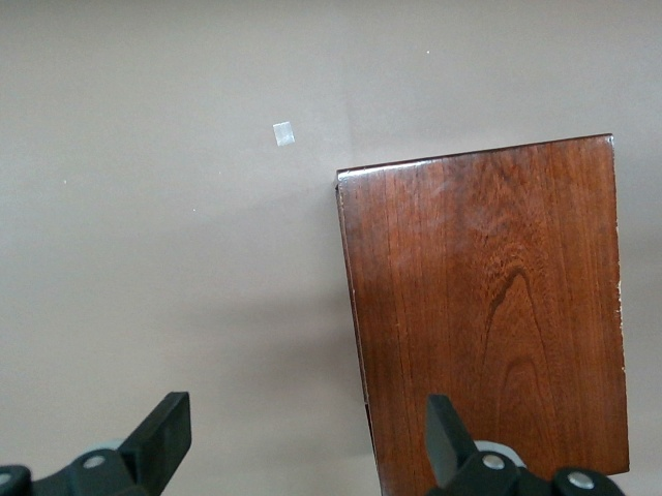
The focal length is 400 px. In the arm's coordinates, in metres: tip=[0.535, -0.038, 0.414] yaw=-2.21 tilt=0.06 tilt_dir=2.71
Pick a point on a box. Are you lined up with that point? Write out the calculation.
Box: at (486, 299)
Going straight down, the gripper lands at: (323, 253)
Error right in the picture ≈ 0.157 m
Error up in the picture ≈ -0.017 m
Picture right, in the arm's axes = (cos(yaw), sin(yaw)) = (cos(-2.21), sin(-2.21)) = (-0.597, -0.803)
Picture up, in the arm's axes = (-sin(yaw), cos(yaw)) = (0.803, -0.597)
Move = error right × picture right + error up × picture up = 0.157 × (-0.597, -0.803) + (-0.017) × (0.803, -0.597) = (-0.107, -0.116) m
Goal = tip + move = (0.535, -0.038) + (-0.107, -0.116) = (0.428, -0.154) m
Distance to move = √((-0.107)² + (-0.116)²) = 0.158 m
Lined up (within 0.02 m)? 0.158 ≥ 0.02, so no
